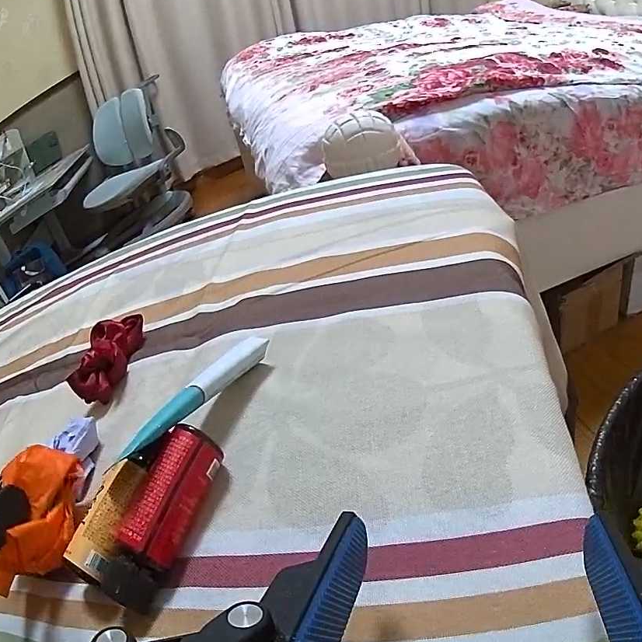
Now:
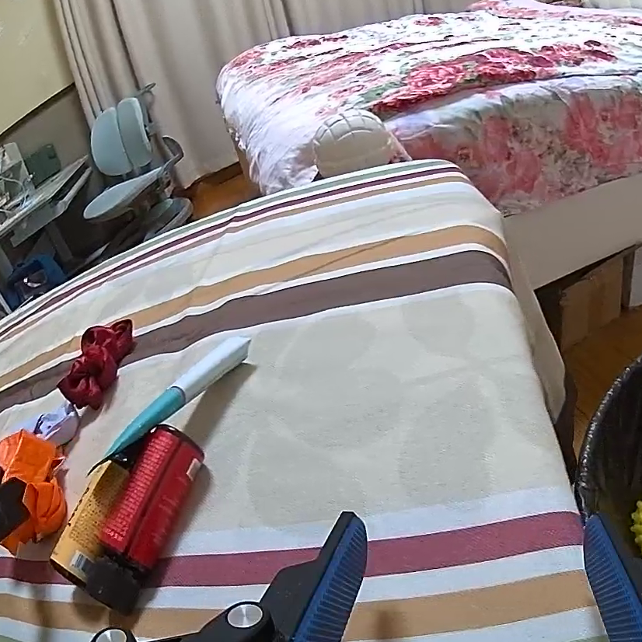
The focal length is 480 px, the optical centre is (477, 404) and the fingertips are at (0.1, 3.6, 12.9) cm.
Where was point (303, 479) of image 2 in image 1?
[324, 481]
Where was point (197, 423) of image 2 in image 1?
[215, 423]
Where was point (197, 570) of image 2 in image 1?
[216, 570]
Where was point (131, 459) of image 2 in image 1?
[148, 458]
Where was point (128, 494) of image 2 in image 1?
[147, 494]
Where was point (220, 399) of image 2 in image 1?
[238, 400]
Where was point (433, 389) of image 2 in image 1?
[453, 395]
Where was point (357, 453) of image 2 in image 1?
[377, 457]
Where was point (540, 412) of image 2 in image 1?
[557, 421]
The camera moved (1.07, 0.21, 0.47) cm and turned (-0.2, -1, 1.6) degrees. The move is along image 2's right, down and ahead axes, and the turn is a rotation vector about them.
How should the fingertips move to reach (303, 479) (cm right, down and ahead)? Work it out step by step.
Same point in image 1: (324, 481)
Lens distortion: too large to triangulate
Depth by eye ≈ 16.2 cm
Right of the camera ≈ -6.2 cm
Down from the camera ≈ 2.7 cm
Offset = (right, down, depth) - fingertips = (-6.2, 2.7, 16.2) - (0.1, 3.6, 12.9) = (-6.3, -0.9, 3.3) cm
Would closing now pinch that exact spot? no
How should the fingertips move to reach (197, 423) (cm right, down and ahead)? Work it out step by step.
Same point in image 1: (215, 423)
Lens distortion: too large to triangulate
Depth by eye ≈ 18.5 cm
Right of the camera ≈ -12.3 cm
Down from the camera ≈ 0.8 cm
Offset = (right, down, depth) - fingertips = (-12.3, 0.8, 18.5) - (0.1, 3.6, 12.9) = (-12.4, -2.8, 5.6) cm
Would closing now pinch that exact spot? no
